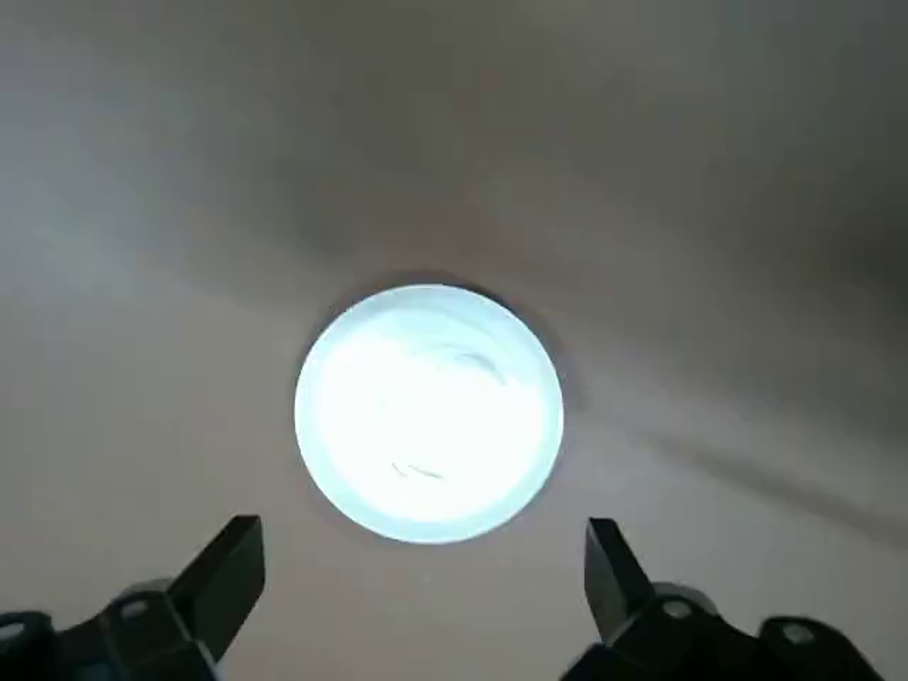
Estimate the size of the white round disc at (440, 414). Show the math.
True size ≈ 18.5 cm
Edge pixels: (295, 414), (562, 414)
Size in the image = 562 - 295 = 267 px
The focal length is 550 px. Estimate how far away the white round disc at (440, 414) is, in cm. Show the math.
Distance from the camera = focal length · true size / size in the image = 550 · 18.5 / 267 = 38.1 cm
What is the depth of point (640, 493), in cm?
40.4
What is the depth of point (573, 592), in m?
0.419
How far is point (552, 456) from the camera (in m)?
0.385
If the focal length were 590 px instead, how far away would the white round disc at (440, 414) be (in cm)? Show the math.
Distance from the camera = focal length · true size / size in the image = 590 · 18.5 / 267 = 40.9 cm
